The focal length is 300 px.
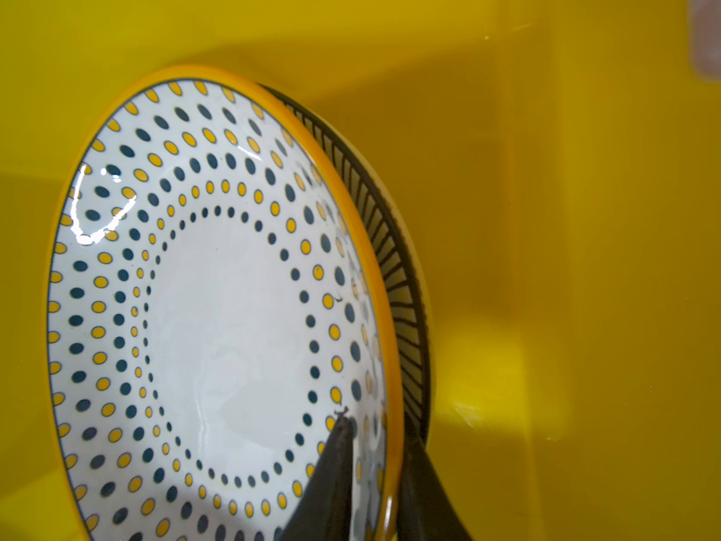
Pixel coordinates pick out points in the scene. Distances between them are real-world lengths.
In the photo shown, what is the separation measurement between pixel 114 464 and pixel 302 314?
0.443 feet

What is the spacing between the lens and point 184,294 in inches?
6.56

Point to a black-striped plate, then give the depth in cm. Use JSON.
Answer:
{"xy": [400, 262], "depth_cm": 8.4}

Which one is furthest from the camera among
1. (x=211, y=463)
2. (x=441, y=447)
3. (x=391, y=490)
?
(x=211, y=463)

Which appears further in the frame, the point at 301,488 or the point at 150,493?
the point at 150,493

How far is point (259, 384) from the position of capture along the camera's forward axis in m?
0.146

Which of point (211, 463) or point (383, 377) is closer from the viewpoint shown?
point (383, 377)

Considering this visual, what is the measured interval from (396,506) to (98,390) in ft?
0.598

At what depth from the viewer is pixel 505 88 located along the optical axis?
0.355 feet

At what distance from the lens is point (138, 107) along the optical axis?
0.126 meters

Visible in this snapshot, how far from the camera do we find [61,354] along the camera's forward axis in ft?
0.557

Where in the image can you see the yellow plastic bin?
(607,235)

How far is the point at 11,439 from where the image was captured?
0.764ft

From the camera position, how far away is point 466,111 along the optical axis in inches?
4.57

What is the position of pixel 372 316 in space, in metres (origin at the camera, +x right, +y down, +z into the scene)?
(0.003, 0.010, 0.076)

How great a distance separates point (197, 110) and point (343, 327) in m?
0.099

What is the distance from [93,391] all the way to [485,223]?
0.716ft

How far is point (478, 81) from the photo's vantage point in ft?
0.367

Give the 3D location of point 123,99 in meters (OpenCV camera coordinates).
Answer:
(-0.096, -0.065, 0.123)
